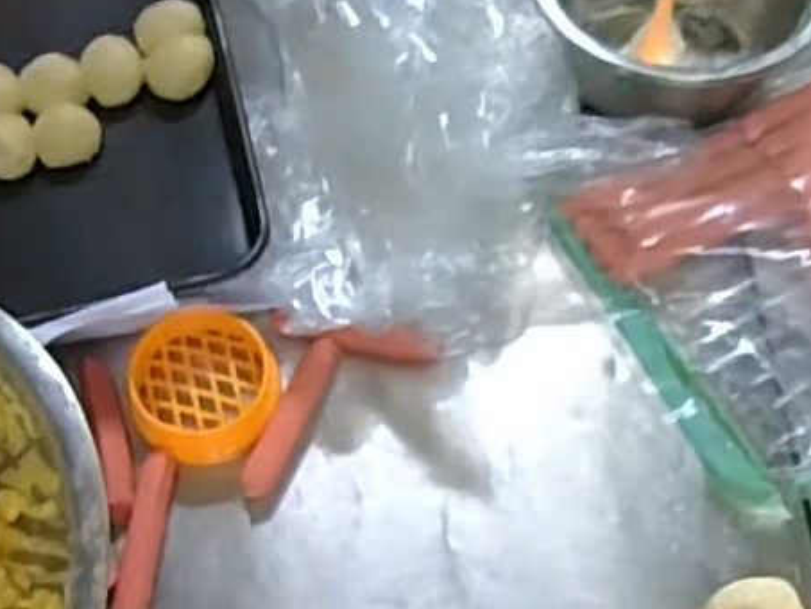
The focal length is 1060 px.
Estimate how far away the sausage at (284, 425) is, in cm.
68.7
